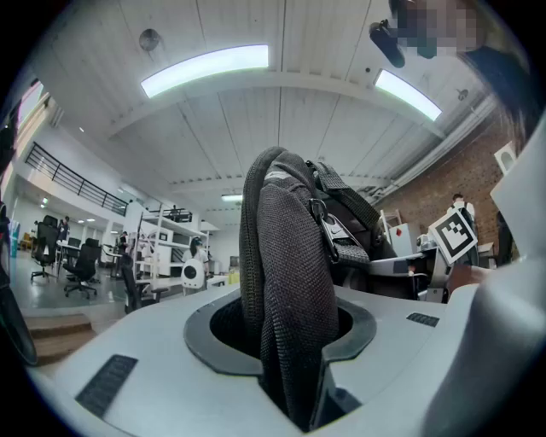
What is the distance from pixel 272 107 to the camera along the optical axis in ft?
4.600

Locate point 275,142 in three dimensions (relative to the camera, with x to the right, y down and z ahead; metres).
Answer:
(0.010, -1.313, 2.020)

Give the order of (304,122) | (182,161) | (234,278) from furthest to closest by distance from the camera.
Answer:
(234,278)
(182,161)
(304,122)

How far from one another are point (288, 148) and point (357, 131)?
48.88 inches

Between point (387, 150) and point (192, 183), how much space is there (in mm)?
4631

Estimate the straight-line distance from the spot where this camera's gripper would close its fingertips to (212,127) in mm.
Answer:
2271

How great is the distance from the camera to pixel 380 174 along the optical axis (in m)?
2.894

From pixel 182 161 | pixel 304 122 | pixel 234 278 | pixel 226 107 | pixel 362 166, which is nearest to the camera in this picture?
pixel 226 107

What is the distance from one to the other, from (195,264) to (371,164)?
4041mm

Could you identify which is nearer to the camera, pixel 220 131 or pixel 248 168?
pixel 220 131

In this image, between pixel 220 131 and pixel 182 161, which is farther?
pixel 182 161

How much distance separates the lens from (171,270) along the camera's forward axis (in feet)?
15.201

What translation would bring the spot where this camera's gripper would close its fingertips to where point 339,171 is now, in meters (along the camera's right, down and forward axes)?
(1.557, -1.226, 2.720)

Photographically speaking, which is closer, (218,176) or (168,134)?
(168,134)

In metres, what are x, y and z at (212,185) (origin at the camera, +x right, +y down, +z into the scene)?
(-1.507, -0.816, 2.877)

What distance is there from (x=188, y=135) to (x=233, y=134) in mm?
739

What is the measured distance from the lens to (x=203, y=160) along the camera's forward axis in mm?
2248

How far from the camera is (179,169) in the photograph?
7.780 feet

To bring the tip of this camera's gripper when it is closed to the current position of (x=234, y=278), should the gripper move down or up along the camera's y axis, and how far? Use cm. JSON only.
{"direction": "down", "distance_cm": 166.5}

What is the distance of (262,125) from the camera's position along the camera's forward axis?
167.3 centimetres

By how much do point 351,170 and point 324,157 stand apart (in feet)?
3.186

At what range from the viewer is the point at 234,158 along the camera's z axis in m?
2.290

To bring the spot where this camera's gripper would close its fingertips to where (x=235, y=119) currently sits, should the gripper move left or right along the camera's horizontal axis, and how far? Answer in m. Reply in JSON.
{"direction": "left", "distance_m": 0.583}

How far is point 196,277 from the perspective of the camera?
151.3 cm

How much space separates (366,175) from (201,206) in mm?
5405

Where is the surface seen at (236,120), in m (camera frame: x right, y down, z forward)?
(-0.554, -1.418, 1.544)

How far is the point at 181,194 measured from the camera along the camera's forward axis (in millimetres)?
3341
